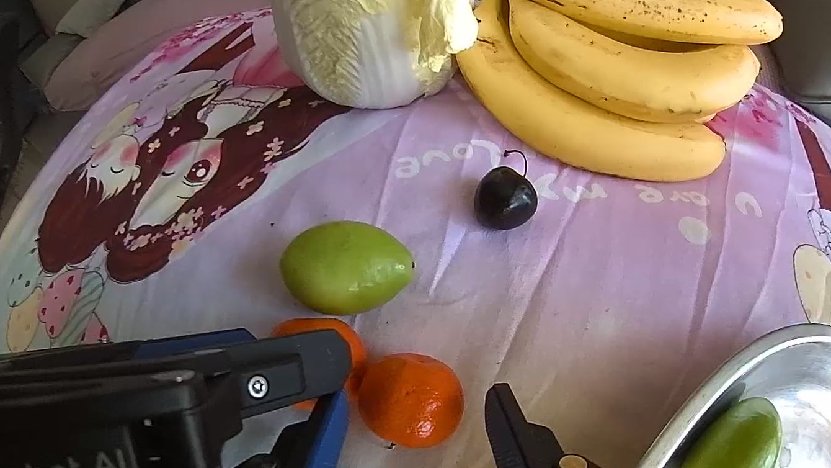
### Which appears later when sweeping across the photo from left to right, the green fruit at (342,266) or the dark cherry at (503,196)?
[A] the dark cherry
[B] the green fruit
A

### If the robot exchanged the positions of the dark cherry at (503,196) and the green fruit at (342,266), would the green fruit at (342,266) appear on the right or left of the dark cherry at (503,196)?
[A] right
[B] left
A

